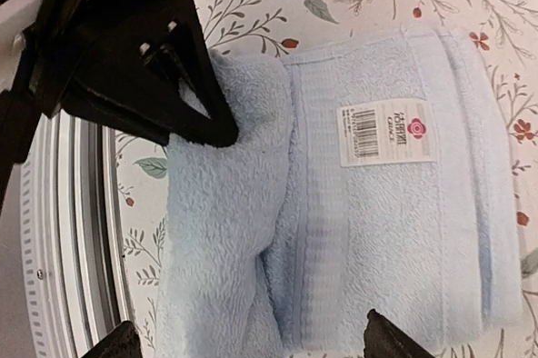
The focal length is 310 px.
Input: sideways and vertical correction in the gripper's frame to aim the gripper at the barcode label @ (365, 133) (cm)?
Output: right: 6 cm; up: 4 cm
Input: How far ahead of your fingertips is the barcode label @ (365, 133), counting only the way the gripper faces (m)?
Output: 0.09 m
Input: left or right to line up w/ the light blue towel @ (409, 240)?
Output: right
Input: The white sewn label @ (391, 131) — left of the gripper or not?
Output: no
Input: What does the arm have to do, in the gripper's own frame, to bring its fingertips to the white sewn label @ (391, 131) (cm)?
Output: right: 7 cm; up: 5 cm; forward: 8 cm
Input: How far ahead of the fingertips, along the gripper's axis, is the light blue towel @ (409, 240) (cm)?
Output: 5 cm
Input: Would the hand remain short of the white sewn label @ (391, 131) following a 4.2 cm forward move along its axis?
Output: yes
